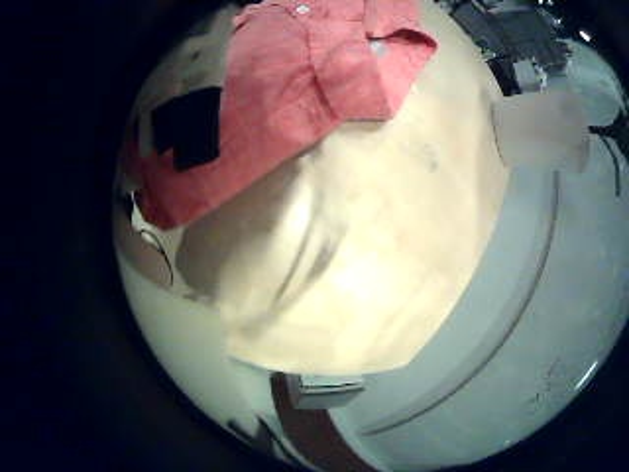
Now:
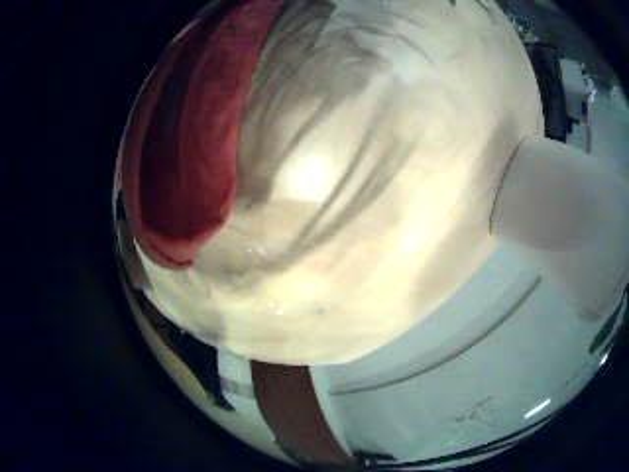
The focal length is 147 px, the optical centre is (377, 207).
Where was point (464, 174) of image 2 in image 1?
[474, 100]
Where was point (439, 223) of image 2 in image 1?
[473, 120]
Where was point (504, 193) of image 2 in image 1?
[495, 121]
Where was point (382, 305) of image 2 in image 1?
[462, 187]
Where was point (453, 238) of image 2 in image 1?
[482, 138]
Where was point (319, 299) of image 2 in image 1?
[433, 146]
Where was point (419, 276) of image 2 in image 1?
[475, 162]
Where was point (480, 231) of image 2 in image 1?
[493, 146]
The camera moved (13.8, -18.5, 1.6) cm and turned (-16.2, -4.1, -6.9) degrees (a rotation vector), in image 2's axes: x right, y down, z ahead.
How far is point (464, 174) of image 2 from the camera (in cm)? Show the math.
Match in image 1: (474, 100)
Lens distortion: too large to triangulate
Estimated depth ≈ 10.6 cm
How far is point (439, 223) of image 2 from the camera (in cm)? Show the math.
Match in image 1: (473, 120)
Lens distortion: too large to triangulate
Estimated depth ≈ 12.1 cm
